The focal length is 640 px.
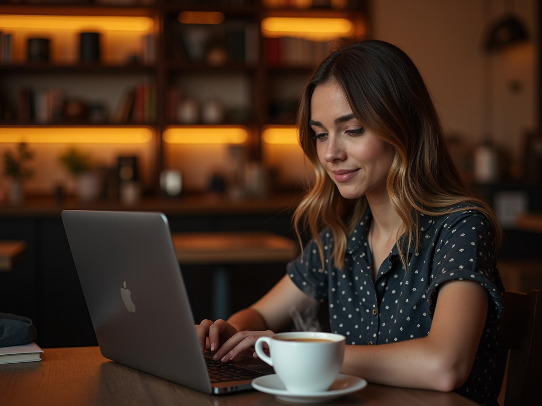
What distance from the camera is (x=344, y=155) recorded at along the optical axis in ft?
4.25

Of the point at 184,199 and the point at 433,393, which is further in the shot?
the point at 184,199

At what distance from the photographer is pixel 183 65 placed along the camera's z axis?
171 inches

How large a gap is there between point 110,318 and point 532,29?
443 cm

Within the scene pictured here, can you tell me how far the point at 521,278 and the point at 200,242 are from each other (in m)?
1.72

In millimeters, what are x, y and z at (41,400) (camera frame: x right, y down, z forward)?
(-319, 275, 894)

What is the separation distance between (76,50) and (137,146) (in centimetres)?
79

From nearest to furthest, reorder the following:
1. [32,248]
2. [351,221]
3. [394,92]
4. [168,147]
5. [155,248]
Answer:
[155,248], [394,92], [351,221], [32,248], [168,147]

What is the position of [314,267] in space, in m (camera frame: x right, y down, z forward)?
(0.10, 0.15, 1.53)

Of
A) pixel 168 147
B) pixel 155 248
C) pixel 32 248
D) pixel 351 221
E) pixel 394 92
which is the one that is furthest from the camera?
pixel 168 147

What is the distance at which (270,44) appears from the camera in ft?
14.6

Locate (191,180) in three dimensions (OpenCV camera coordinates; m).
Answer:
(-0.58, -0.16, 4.68)

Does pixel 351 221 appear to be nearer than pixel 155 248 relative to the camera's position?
No

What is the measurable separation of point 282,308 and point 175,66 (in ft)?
10.3

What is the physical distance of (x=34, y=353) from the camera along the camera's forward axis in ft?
3.75

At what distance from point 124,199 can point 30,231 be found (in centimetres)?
63

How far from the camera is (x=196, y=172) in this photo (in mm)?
4688

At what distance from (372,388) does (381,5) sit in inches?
162

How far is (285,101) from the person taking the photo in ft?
15.1

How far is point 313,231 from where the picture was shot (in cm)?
151

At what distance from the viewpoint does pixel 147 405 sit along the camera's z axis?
87cm

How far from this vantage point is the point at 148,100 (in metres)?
4.36

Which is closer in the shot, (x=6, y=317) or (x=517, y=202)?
(x=6, y=317)
